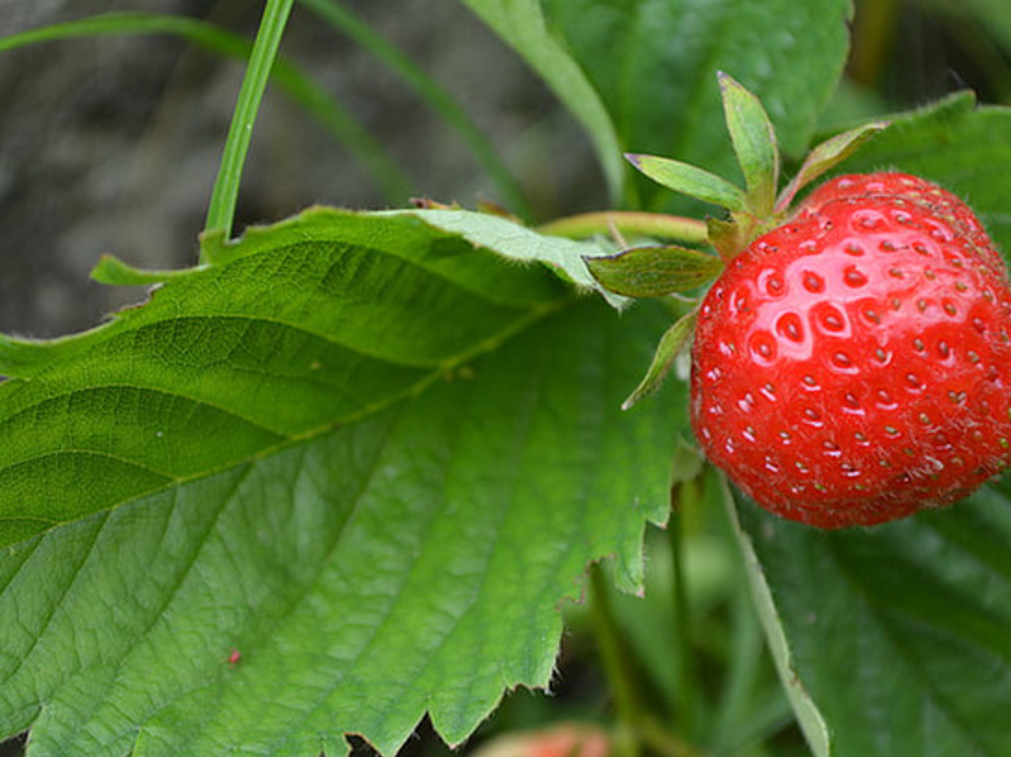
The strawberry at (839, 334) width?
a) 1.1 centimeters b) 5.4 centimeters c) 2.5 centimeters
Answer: c
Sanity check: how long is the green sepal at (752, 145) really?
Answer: 1.0 centimeters.
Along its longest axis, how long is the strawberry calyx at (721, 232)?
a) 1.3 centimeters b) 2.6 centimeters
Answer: b
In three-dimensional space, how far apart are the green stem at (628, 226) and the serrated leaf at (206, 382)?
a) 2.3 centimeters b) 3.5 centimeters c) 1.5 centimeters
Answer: b
